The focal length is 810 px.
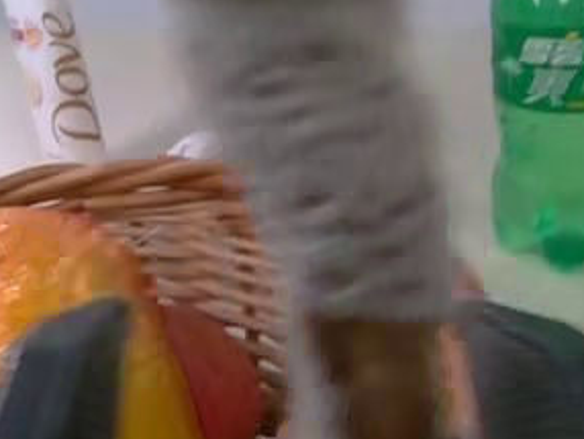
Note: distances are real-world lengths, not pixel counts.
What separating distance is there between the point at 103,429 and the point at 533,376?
0.04 meters

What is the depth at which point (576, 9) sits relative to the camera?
284 millimetres

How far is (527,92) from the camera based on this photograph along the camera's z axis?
11.73 inches

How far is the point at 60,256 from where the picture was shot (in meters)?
0.18

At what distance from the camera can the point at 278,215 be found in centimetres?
6.9

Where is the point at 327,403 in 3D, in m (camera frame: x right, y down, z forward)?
(0.003, 0.017, 0.076)

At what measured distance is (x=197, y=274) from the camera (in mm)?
235

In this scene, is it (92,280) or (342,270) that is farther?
(92,280)

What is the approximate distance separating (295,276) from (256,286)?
0.16m

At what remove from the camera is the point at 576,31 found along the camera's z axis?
286 mm

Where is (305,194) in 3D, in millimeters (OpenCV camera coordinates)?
(1, -2, 67)

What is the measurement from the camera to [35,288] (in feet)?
0.56

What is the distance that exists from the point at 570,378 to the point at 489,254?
269 mm

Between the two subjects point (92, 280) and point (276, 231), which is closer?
point (276, 231)

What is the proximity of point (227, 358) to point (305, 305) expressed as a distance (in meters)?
0.15

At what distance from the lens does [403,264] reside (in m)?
0.07

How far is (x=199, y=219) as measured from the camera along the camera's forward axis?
0.748 feet

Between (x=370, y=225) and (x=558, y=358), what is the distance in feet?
0.08

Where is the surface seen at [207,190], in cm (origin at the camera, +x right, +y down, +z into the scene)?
(-2.3, -0.8, 22.4)

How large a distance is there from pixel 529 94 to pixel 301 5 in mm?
251
